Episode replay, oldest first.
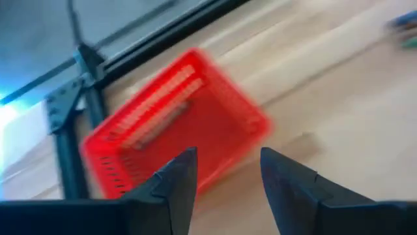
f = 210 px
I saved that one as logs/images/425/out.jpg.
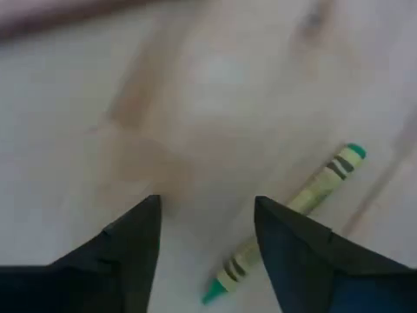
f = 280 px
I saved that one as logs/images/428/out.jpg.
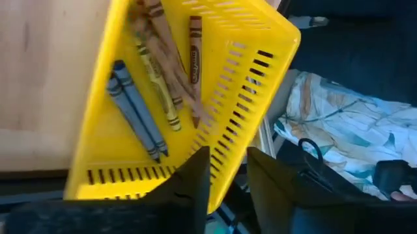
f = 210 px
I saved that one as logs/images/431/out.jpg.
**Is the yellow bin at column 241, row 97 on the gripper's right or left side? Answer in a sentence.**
The side of the gripper that the yellow bin at column 241, row 97 is on is the right.

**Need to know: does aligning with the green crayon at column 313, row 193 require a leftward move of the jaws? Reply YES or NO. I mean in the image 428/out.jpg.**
NO.

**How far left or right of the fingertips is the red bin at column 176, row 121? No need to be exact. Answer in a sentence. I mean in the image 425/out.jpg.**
Laterally, the red bin at column 176, row 121 lies away from the gripper tips by 0.05 meters left.

